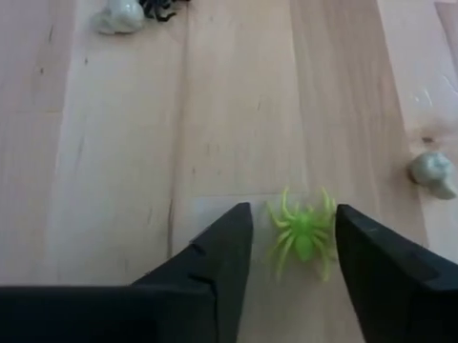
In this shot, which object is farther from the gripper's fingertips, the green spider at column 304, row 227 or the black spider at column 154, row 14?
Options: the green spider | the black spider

the black spider

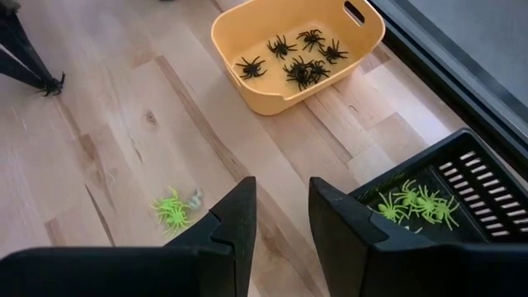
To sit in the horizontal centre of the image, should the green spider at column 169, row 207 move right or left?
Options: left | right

right

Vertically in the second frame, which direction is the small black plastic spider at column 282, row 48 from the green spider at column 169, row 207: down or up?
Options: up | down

up

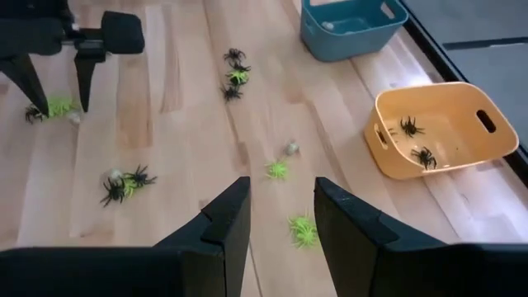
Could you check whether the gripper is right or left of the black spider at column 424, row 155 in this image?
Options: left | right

left

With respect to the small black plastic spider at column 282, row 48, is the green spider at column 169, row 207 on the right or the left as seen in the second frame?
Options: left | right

left

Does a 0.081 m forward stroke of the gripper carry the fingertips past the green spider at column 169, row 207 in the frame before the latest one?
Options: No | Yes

No

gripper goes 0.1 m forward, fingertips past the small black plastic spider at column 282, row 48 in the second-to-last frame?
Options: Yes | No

No

